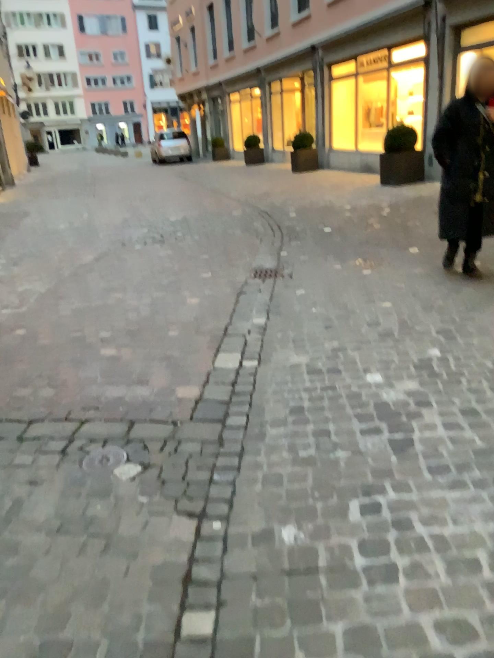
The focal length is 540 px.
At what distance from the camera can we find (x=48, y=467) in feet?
7.19

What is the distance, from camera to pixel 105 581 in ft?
5.30

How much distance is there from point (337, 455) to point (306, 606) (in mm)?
739

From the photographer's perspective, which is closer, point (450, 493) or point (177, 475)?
point (450, 493)

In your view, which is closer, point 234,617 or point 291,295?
point 234,617

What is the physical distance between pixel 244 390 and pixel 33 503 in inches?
44.4

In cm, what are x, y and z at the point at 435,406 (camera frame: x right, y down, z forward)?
(84, 37, 241)

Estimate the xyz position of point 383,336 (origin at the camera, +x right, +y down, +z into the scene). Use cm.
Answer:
(82, 9, 324)

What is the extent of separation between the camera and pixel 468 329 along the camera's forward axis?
3.31m

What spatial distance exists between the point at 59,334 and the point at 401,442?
8.07ft

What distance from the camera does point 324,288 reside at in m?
4.23

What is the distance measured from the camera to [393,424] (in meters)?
2.30

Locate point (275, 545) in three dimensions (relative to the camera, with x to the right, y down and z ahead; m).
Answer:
(0.09, 0.71, 1.72)

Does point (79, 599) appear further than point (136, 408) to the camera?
No

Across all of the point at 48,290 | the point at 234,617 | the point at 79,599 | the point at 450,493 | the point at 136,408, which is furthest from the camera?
the point at 48,290

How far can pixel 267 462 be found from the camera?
215 cm

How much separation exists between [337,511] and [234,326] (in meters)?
1.94

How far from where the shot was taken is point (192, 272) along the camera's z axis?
4.91 m

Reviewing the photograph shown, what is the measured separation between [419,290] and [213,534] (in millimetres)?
2786

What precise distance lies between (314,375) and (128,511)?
1251 mm

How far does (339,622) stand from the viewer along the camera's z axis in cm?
141

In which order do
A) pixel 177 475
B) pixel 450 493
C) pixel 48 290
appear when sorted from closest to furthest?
pixel 450 493 → pixel 177 475 → pixel 48 290

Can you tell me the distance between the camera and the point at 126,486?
2.06 metres
